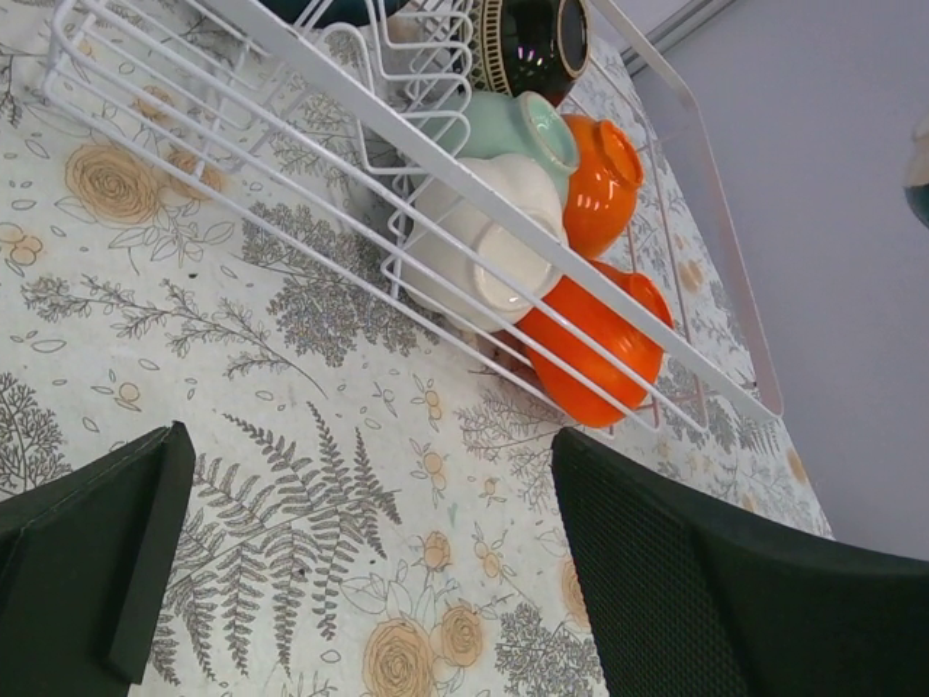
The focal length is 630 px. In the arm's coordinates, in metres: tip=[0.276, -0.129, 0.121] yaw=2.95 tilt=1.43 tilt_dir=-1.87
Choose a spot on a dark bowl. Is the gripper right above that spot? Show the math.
Dark bowl: pixel (529, 44)
Going straight down, the gripper lands at: (175, 528)
Gap right in the picture: about 0.138 m
Gap up in the picture: about 0.303 m
Picture right, in the arm's axes = (cos(yaw), sin(yaw)) = (cos(2.95), sin(2.95)) = (-0.982, 0.190)
Picture up, in the arm's axes = (-sin(yaw), cos(yaw)) = (-0.190, -0.982)
Move = gap right * picture right + gap up * picture up = 0.138 * (-0.982, 0.190) + 0.303 * (-0.190, -0.982) = (-0.193, -0.271) m
Goal = tip + move = (0.276, -0.129) + (-0.193, -0.271) = (0.083, -0.400) m
Length of the move = sqrt((-0.193)^2 + (-0.271)^2) = 0.333 m
Lined up (within 0.02 m)? 0.333 >= 0.02, so no
